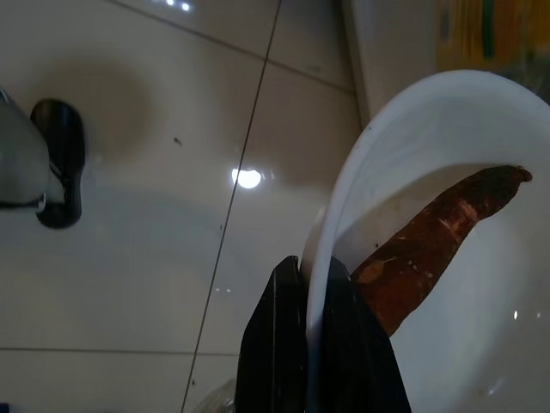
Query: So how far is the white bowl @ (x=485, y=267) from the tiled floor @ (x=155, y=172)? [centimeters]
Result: 52.4
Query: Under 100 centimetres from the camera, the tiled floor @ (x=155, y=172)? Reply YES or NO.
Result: YES
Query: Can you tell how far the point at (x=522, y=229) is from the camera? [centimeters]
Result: 15.9
